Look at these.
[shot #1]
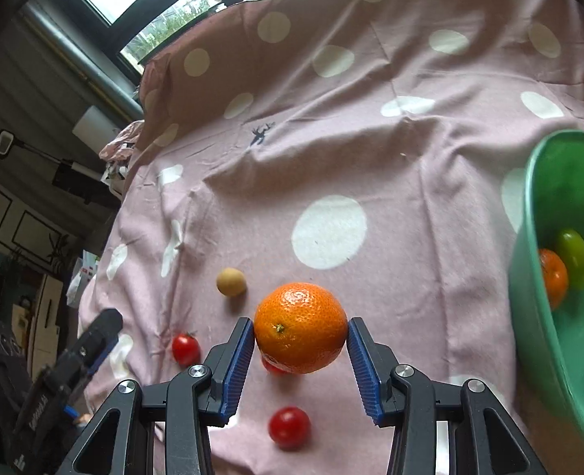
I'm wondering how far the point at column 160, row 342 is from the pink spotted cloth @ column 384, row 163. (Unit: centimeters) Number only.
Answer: 27.1
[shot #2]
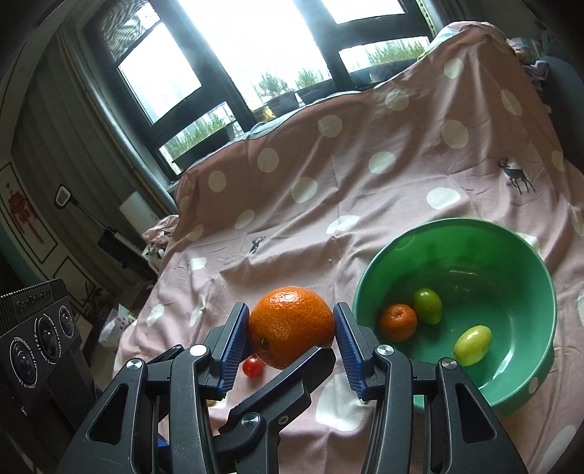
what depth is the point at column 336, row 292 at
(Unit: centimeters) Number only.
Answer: 29.3
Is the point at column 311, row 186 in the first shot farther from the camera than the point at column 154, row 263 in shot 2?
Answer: No.
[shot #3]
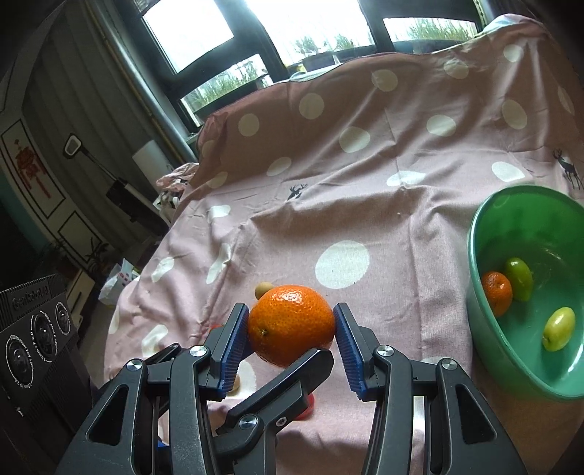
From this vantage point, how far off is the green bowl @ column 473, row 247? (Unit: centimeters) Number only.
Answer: 12.4
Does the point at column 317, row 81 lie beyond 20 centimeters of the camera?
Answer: Yes.
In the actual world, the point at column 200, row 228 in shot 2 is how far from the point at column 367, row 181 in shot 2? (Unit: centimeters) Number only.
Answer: 54.0
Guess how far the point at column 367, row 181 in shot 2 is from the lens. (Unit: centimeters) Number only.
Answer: 46.0
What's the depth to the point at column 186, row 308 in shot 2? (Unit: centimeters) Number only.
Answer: 44.3
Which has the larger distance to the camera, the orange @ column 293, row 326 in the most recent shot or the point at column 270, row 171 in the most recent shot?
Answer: point at column 270, row 171 in the most recent shot
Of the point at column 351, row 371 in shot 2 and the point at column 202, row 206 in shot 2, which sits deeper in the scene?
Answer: point at column 202, row 206 in shot 2
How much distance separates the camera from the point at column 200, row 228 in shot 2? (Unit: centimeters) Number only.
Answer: 70.6
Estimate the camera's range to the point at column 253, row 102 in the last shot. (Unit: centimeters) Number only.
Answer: 53.2
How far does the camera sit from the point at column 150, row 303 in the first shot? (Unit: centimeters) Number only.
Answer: 25.3
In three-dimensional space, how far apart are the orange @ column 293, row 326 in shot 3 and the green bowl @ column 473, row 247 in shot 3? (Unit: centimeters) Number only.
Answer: 13.8
